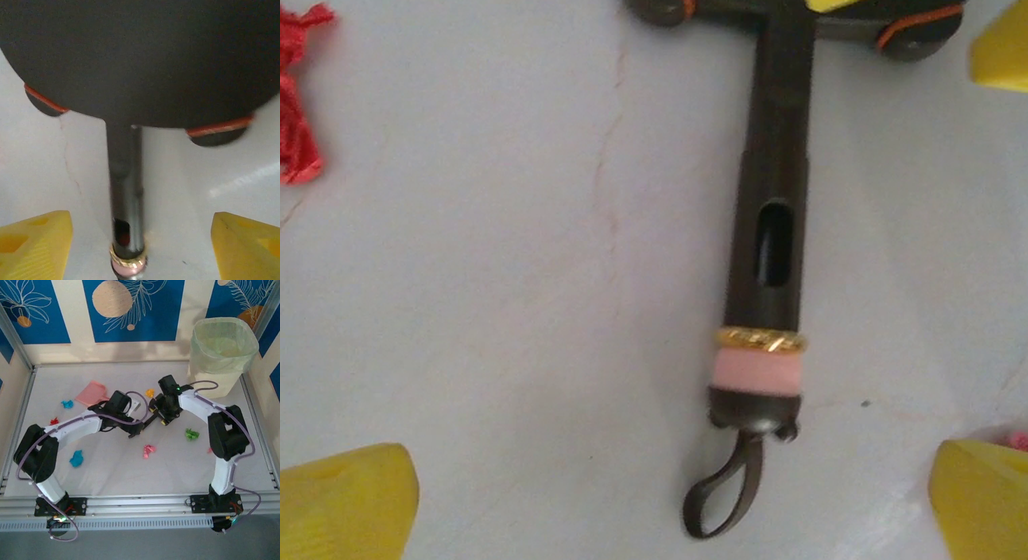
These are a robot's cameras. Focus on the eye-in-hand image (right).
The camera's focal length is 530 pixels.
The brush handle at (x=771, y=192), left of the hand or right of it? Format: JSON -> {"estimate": "right"}
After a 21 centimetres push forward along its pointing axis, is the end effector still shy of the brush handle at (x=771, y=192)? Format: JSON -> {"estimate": false}
